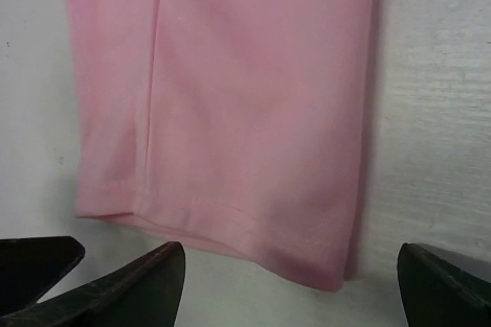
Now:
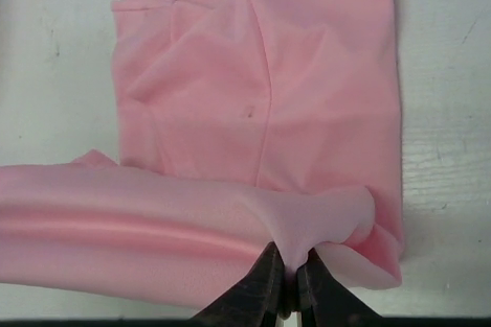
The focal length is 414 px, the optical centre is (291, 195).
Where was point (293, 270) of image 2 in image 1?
moved
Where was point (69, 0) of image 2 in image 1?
out of view
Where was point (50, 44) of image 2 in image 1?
out of view
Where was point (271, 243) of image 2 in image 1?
moved
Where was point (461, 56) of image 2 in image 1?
out of view
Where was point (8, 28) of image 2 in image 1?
out of view
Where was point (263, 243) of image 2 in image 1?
moved
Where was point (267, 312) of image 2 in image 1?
on the gripper
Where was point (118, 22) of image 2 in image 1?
out of view
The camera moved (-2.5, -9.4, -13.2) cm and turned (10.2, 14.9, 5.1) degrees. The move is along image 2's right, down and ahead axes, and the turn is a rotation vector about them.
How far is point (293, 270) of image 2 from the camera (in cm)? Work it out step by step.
In image 1: it moved, so can't triangulate
Depth by eye ~ 12.7 cm
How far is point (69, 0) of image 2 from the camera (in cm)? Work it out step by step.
In image 1: out of view, so can't triangulate
Depth by eye ~ 38.8 cm
